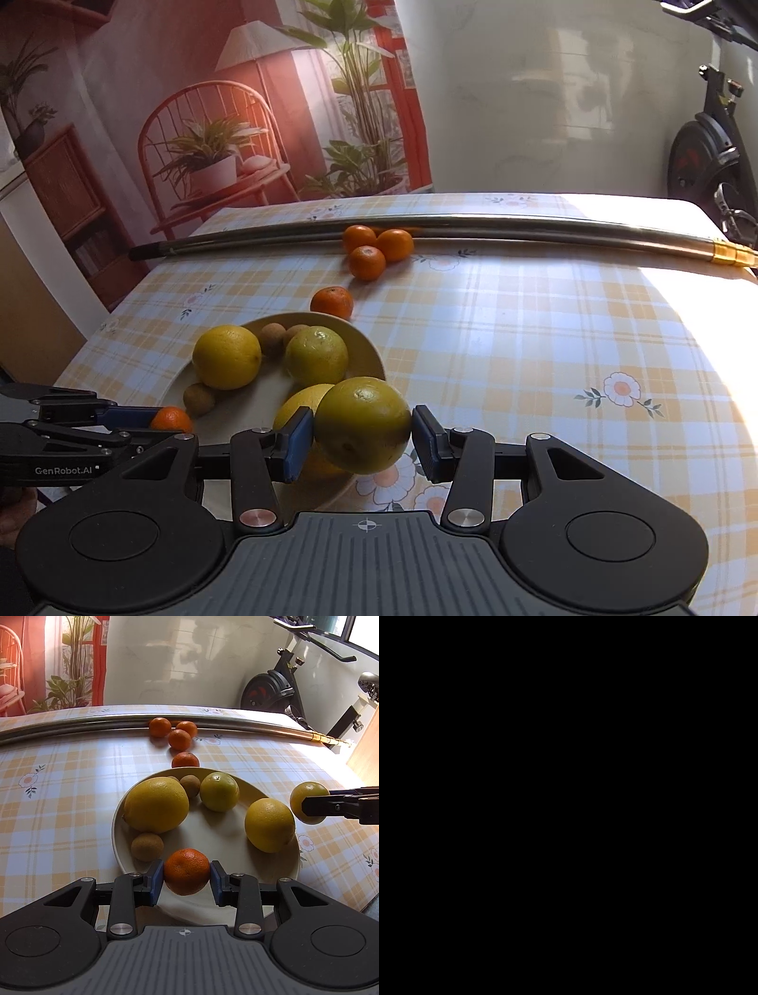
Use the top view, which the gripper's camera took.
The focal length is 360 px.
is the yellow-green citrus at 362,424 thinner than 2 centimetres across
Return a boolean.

false

